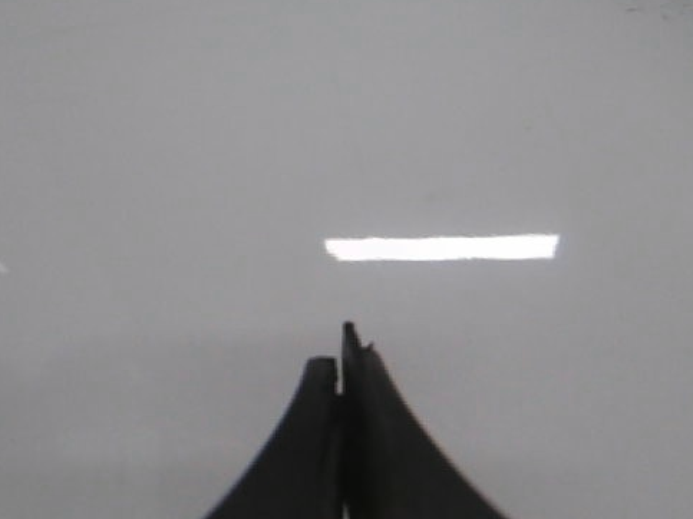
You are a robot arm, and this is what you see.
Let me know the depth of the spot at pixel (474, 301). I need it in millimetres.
326 mm

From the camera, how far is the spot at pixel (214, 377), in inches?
12.9 in

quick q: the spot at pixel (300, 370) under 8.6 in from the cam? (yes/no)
No

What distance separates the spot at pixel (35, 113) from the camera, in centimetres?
33.9 cm

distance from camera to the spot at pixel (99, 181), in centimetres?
33.6 cm

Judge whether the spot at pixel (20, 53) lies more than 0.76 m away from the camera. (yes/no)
No

